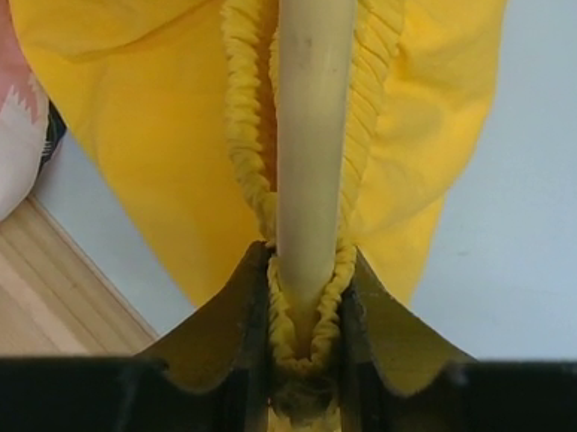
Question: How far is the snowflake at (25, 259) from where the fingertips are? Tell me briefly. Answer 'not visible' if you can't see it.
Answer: not visible

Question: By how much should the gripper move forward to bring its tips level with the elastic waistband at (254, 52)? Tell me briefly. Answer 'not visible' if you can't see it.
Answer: Approximately 0.030 meters.

